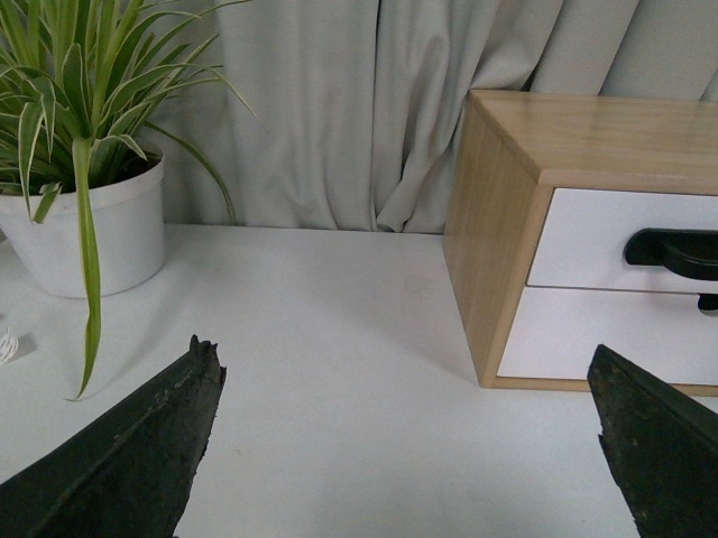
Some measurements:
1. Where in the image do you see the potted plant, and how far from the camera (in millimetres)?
x=85, y=212, 361 mm
